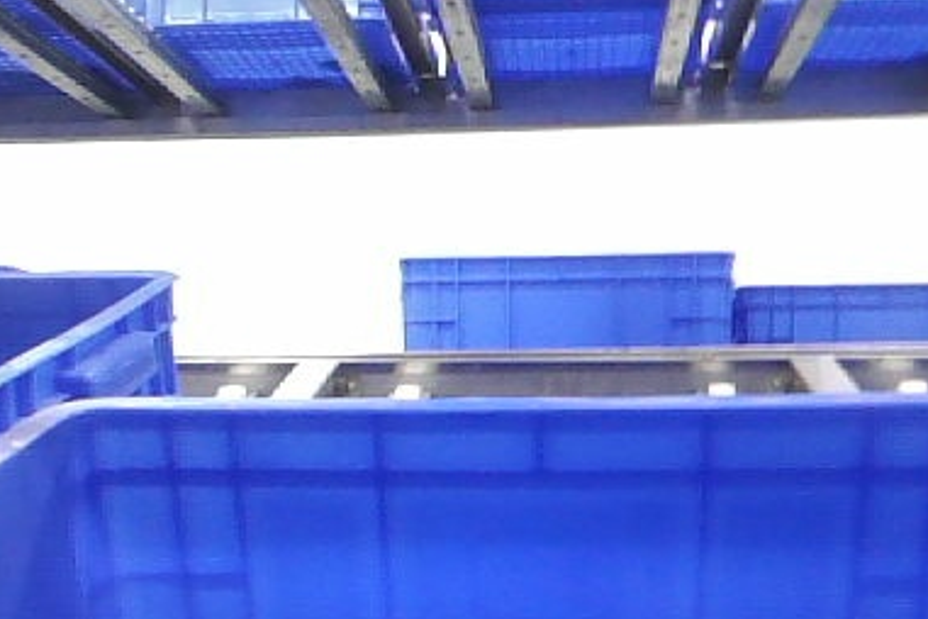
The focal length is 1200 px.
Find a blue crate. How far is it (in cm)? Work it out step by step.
Pixel: (556, 300)
Endpoints: (405, 305), (732, 297)
Size in pixels = √((732 - 405)² + (305 - 297)²) = 327 px
Actual size ≈ 41.8 cm
Depth = focal length · actual size / size in pixels = 1200 · 41.8 / 327 = 153.4 cm
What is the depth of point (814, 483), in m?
0.50
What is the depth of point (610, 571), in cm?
52.2
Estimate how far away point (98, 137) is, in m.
2.20
